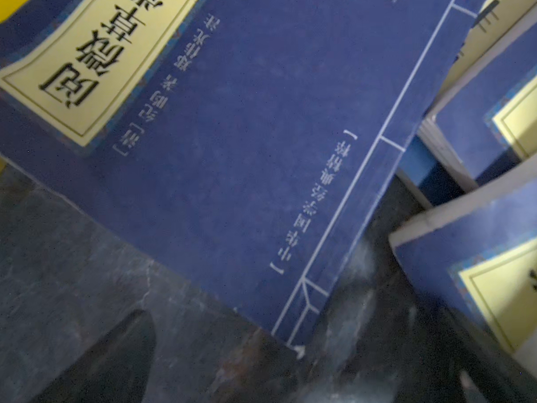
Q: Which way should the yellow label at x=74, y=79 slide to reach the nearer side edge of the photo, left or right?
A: left
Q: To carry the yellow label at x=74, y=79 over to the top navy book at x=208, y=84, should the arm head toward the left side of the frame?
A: no
